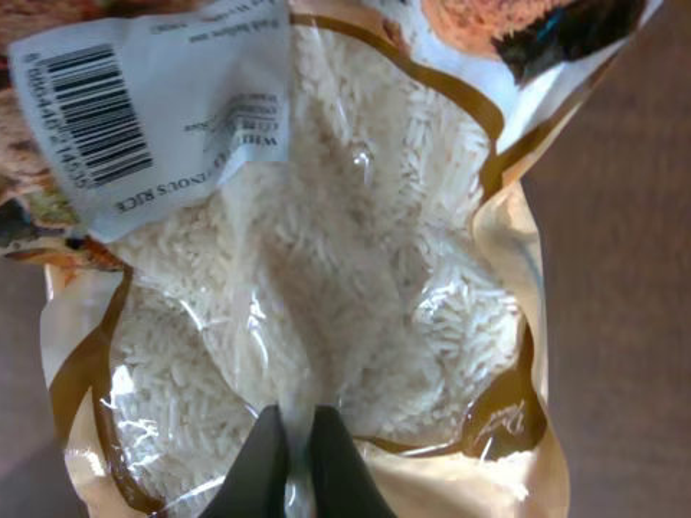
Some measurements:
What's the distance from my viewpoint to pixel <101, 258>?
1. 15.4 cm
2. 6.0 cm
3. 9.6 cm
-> 3
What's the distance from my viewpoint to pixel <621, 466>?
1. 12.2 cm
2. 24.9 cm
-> 1
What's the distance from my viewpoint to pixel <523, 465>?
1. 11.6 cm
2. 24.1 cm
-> 1
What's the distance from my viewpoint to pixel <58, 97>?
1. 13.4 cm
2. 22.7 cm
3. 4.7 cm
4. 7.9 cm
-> 4
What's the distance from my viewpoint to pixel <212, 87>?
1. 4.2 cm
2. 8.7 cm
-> 2
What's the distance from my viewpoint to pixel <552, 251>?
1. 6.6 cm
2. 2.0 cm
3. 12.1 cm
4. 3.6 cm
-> 3
